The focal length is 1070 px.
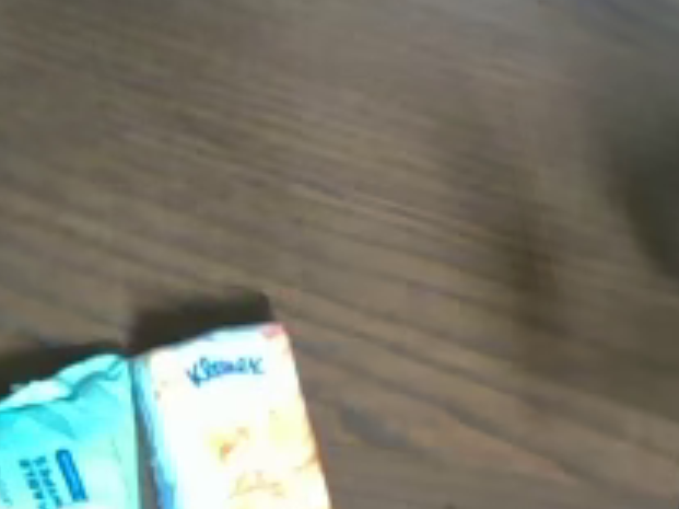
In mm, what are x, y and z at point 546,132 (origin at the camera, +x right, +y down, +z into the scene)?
(81, -49, 462)

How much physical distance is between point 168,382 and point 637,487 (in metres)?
0.209

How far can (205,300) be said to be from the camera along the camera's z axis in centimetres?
37.7

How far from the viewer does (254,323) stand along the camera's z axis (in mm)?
385

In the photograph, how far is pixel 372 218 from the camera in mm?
416

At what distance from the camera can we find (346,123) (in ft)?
1.372

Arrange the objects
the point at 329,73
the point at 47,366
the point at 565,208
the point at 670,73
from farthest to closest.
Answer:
the point at 670,73 → the point at 565,208 → the point at 329,73 → the point at 47,366

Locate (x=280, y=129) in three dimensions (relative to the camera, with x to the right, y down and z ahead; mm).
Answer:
(-23, -47, 404)

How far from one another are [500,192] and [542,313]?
50 millimetres

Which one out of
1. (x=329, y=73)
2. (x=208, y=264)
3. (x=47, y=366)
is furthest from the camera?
(x=329, y=73)

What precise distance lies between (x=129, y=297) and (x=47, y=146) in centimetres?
6.0

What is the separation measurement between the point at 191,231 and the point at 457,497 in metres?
0.139

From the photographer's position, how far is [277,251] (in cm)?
39.4

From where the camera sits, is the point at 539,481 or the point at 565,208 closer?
the point at 539,481

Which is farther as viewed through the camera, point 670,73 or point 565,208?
point 670,73

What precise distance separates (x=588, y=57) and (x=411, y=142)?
98 mm

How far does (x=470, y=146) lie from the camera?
17.44 inches

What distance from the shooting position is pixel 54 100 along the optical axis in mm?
364

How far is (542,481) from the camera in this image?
429 millimetres

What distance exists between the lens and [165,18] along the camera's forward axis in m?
0.391

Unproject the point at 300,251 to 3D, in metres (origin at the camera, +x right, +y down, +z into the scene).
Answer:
(-0.016, -0.001, 0.399)

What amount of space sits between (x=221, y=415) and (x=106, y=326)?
53mm

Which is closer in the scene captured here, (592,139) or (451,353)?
(451,353)
